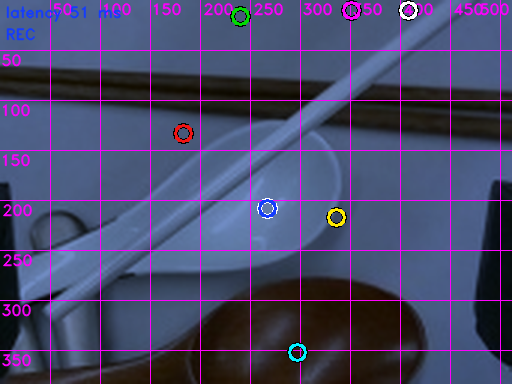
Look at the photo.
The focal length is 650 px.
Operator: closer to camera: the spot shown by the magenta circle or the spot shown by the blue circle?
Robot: the spot shown by the blue circle
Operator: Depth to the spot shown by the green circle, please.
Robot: 234 mm
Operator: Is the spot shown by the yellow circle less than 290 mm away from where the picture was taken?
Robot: yep
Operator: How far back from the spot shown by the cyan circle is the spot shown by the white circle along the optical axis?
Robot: 60 mm
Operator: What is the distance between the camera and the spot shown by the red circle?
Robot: 218 mm
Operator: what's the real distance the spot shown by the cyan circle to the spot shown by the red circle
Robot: 82 mm
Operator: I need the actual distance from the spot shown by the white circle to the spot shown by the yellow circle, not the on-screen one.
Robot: 84 mm
